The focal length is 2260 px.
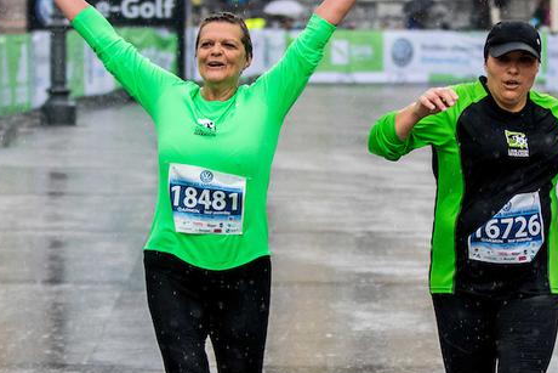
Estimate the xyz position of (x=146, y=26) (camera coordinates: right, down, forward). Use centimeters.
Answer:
(-273, -330, 4683)

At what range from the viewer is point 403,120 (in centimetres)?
711

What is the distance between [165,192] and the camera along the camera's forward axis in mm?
7274

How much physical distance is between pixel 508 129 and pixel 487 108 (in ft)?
0.33

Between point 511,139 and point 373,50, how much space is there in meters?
46.5

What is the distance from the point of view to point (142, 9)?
1834 inches

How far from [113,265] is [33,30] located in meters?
28.8

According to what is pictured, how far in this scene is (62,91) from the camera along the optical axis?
115 feet

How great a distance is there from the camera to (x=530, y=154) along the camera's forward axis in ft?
23.8

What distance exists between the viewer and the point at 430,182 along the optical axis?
77.9 ft

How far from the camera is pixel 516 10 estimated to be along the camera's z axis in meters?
76.7

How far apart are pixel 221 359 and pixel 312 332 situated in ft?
16.9

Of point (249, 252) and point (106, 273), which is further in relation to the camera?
point (106, 273)

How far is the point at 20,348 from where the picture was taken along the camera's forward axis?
11930mm

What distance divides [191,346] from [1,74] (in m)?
24.4

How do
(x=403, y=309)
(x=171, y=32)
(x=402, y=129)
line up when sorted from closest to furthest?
(x=402, y=129) < (x=403, y=309) < (x=171, y=32)

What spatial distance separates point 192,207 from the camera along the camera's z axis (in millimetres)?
7186

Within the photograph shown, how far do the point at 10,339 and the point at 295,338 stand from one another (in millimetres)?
1533

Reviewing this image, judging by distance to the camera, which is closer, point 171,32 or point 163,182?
point 163,182

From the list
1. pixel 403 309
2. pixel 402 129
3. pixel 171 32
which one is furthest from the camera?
pixel 171 32

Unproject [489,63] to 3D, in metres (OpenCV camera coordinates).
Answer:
(0.68, -0.40, 7.26)

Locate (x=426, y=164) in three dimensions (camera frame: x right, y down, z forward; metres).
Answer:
(1.77, -0.26, 27.02)
